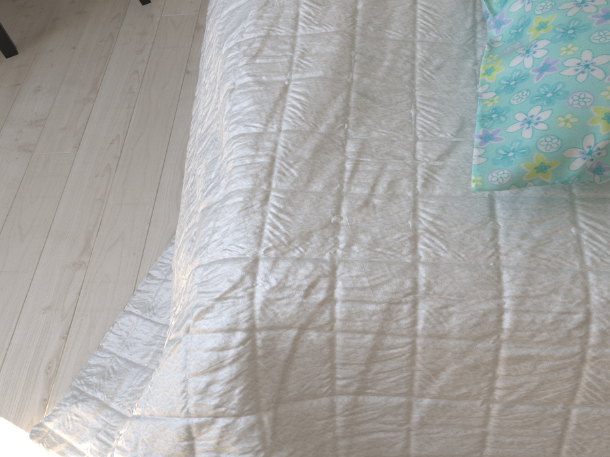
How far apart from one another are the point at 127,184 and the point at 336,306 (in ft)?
2.85

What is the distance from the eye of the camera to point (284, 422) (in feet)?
2.02

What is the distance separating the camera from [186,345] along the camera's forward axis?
63cm

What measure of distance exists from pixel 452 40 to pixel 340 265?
14.2 inches

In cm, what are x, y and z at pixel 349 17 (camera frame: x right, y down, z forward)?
(6, -28, 75)

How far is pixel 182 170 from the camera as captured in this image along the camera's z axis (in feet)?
4.34

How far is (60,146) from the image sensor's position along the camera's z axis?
1398mm

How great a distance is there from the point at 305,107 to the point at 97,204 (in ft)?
2.53

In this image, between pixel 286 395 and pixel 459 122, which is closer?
pixel 286 395

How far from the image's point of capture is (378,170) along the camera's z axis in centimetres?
65

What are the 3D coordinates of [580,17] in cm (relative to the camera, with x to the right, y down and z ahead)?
(28, -22, 57)

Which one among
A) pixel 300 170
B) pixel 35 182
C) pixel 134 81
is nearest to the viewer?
pixel 300 170

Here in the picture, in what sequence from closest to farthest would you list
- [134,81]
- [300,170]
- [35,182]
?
[300,170]
[35,182]
[134,81]

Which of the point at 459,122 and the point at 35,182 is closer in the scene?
the point at 459,122

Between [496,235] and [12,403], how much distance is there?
929mm

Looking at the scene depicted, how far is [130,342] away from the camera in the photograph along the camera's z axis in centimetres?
111

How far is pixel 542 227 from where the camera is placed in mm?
593

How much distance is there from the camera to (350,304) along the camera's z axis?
588mm

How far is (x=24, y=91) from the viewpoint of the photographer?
1.51 metres

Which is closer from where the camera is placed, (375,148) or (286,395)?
(286,395)

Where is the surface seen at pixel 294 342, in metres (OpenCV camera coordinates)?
(-0.01, 0.12, 0.61)

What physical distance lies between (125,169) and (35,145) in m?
0.26

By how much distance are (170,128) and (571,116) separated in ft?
3.41
